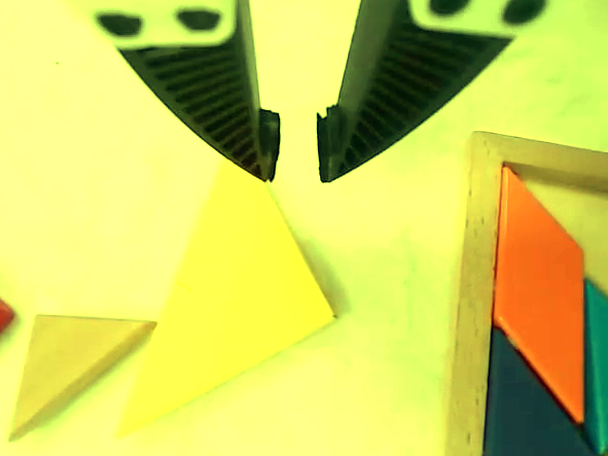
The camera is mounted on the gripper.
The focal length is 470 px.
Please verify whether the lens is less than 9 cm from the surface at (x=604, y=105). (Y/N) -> N.
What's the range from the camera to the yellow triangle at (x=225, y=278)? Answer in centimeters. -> Approx. 13.5 cm.
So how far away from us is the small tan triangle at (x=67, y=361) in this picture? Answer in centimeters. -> Approx. 12.6 cm.
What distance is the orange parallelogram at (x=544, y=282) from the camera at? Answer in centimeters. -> Approx. 13.9 cm.
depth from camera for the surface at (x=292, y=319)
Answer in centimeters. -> Approx. 13.1 cm.
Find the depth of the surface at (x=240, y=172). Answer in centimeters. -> Approx. 14.5 cm.
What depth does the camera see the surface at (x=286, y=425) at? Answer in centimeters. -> Approx. 12.8 cm.
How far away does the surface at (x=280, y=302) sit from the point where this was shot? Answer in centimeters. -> Approx. 13.3 cm.
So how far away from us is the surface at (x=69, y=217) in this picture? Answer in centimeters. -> Approx. 14.6 cm.
